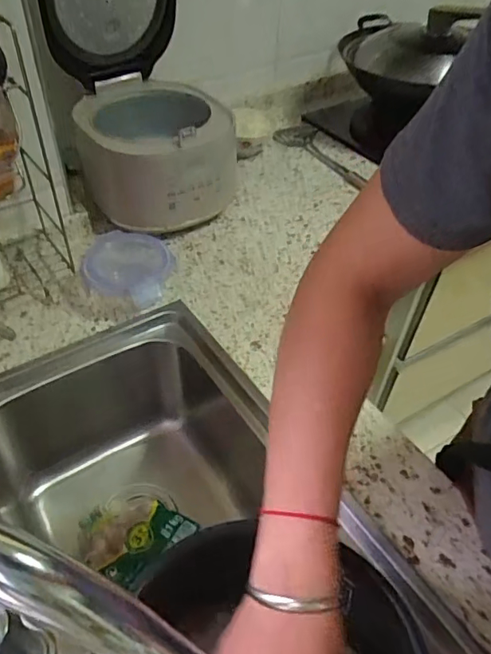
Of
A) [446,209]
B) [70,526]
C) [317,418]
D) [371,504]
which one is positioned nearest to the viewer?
[446,209]

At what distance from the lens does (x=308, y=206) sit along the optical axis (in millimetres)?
964

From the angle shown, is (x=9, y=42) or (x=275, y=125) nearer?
(x=9, y=42)

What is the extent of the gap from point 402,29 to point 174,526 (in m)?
1.03

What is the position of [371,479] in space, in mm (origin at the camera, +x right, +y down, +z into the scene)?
(136, 169, 573)

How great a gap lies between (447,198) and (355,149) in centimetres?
88.1

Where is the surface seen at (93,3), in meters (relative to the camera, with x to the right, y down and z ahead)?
(-0.245, -0.513, 0.827)

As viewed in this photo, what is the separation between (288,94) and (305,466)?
1.12 metres

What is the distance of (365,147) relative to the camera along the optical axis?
1110 mm

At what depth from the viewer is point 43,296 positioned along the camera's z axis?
74.8 centimetres

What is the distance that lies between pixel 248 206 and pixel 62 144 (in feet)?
1.25

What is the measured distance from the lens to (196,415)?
81.9cm

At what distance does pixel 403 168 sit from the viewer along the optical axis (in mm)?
322

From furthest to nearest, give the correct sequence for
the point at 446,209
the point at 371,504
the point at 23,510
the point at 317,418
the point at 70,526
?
the point at 70,526 → the point at 23,510 → the point at 371,504 → the point at 317,418 → the point at 446,209

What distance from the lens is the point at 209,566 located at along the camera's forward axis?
1.304 feet

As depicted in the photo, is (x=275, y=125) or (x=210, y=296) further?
(x=275, y=125)

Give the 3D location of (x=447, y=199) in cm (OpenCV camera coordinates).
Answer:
(11.0, -7.0, 30.3)

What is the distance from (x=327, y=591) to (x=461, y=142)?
26.9 centimetres

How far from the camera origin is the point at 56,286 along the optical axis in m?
0.77

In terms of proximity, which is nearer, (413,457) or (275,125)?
(413,457)

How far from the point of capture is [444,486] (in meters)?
0.58

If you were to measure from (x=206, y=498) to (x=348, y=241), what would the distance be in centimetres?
61.6

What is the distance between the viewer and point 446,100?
0.29m
